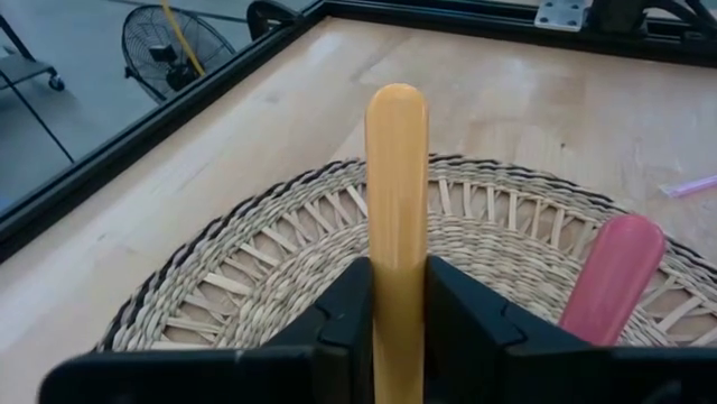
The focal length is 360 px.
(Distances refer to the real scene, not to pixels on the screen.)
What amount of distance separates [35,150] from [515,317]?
2.455 meters

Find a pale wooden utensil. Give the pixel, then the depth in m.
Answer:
[397, 168], 0.101 m

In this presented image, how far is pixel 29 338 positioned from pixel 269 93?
11.09 inches

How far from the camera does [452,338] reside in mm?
80

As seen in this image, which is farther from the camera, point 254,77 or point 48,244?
point 254,77

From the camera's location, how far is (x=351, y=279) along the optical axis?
0.088 metres

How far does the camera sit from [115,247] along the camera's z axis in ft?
0.833

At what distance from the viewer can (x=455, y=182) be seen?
276mm

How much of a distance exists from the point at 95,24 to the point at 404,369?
3.872 m

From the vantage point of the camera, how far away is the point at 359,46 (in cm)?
45.1

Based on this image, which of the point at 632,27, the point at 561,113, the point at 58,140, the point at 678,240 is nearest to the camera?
the point at 678,240

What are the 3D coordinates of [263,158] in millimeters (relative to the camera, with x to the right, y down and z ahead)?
(-84, -41, 312)

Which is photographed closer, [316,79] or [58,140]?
[316,79]

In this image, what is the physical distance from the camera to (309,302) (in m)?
0.214

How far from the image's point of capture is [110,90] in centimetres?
216.0

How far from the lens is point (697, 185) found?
266 millimetres

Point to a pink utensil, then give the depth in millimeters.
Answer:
[612, 278], 119 millimeters

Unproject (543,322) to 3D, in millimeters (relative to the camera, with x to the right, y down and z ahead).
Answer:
(34, 21, 67)
